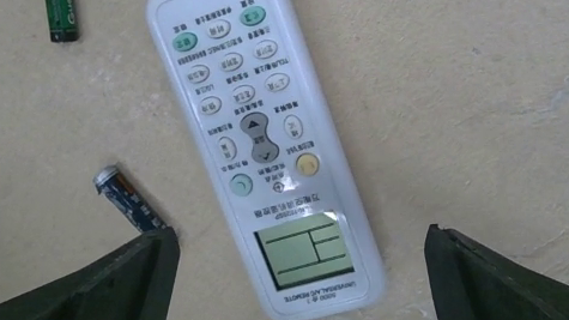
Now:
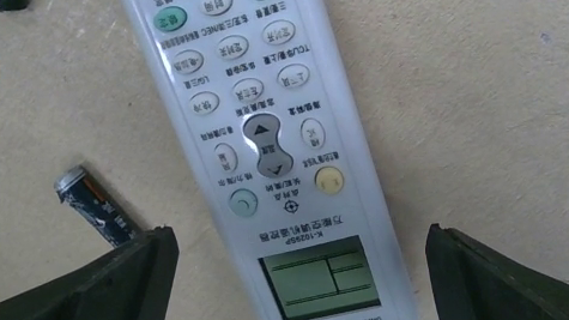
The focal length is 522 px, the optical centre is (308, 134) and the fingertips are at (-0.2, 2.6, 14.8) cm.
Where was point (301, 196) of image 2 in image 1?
[286, 177]
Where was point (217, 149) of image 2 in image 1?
[220, 141]
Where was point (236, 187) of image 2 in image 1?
[235, 172]
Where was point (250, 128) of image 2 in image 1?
[245, 124]
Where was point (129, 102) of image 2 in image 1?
[154, 112]
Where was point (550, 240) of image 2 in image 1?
[497, 219]
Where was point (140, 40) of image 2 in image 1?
[162, 59]
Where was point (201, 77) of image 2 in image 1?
[208, 85]
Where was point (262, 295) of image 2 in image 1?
[258, 264]
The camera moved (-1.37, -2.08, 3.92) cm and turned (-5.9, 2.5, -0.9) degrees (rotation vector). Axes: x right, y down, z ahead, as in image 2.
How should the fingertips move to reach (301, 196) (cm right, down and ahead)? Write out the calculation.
Match in image 1: (286, 177)
Lens distortion: small
With the camera's turn undone = (286, 177) rotated by (5.9, -2.5, 0.9) degrees = (263, 123)
Disparity in y = 123 - 196 = -73 px
Pixels from centre = 123 - 134 = -11 px
Depth = (focal length * move down - pixels from centre * move ahead) / disparity = (522 * (-2.08) - (-11) * 3.92) / (-73) = (-1085.76 - (-43.12)) / (-73) = -1042.64 / (-73) = 14.3 cm
Right of the camera = (x - centre x) * depth / focal length = (301 - 308) * 14.3 / 522 = -0.2 cm
Down from the camera = (y - centre y) * depth / focal length = (196 - 134) * 14.3 / 522 = 1.7 cm
From the fingertips = (right, down, depth) - fingertips = (-0.2, 1.7, 14.3) - (-0.2, 2.6, 14.8) = (0.0, -0.9, -0.5) cm
Between the fingers? yes
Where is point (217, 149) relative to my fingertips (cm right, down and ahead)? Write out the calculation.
Match in image 1: (220, 141)
Lens distortion: small
With the camera's turn undone = (220, 141) rotated by (5.9, -2.5, 0.9) degrees = (196, 85)
Disparity in y = 85 - 149 = -64 px
Pixels from centre = 85 - 134 = -49 px
Depth = (focal length * move down - pixels from centre * move ahead) / disparity = (522 * (-2.08) - (-49) * 3.92) / (-64) = (-1085.76 - (-192.08)) / (-64) = -893.68 / (-64) = 14.0 cm
Right of the camera = (x - centre x) * depth / focal length = (217 - 308) * 14.0 / 522 = -2.4 cm
Down from the camera = (y - centre y) * depth / focal length = (149 - 134) * 14.0 / 522 = 0.4 cm
From the fingertips = (right, down, depth) - fingertips = (-2.4, 0.4, 14.0) - (-0.2, 2.6, 14.8) = (-2.2, -2.2, -0.8) cm
Between the fingers? no
